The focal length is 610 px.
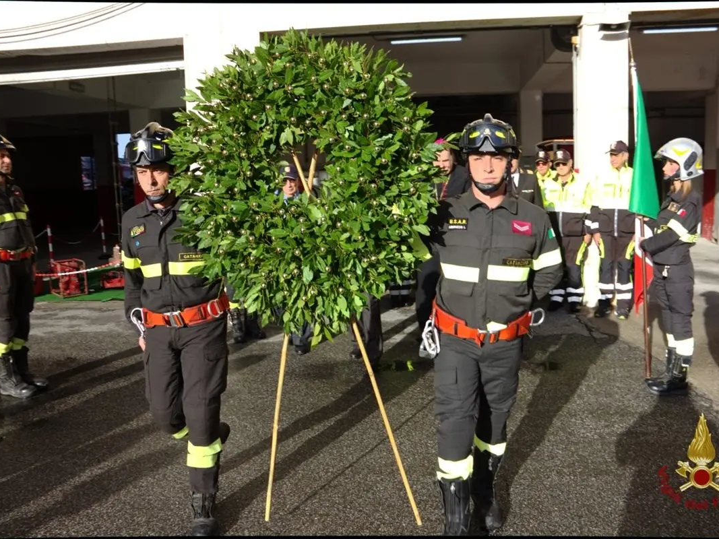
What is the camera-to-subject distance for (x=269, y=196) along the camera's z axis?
332 centimetres

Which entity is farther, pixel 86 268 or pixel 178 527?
pixel 86 268

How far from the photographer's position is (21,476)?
14.2 ft

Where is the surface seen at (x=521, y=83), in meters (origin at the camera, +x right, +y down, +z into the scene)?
(4.10, -4.68, 15.23)

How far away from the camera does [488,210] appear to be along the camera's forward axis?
3408mm

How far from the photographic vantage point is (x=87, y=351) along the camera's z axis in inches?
293

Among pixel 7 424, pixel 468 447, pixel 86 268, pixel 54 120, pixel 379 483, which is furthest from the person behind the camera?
pixel 54 120

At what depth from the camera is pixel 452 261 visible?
343 cm

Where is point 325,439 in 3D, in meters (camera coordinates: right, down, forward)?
(-0.26, 1.31, 4.68)

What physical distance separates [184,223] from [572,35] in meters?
8.07

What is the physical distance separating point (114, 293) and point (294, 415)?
694 cm

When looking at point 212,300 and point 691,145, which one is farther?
point 691,145

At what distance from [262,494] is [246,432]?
3.37 ft

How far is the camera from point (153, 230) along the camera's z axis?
3733 mm

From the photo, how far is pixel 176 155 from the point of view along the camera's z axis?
3403 millimetres

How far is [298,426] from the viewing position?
496cm

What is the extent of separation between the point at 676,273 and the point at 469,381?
3.12 m

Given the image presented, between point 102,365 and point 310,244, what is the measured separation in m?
4.66

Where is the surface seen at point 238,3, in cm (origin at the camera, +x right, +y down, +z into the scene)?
(-177, -392, 898)

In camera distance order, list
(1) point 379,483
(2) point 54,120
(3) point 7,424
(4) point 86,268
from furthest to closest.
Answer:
1. (2) point 54,120
2. (4) point 86,268
3. (3) point 7,424
4. (1) point 379,483

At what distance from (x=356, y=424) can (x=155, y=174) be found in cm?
253

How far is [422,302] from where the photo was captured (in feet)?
19.4

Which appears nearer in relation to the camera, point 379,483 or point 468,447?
point 468,447
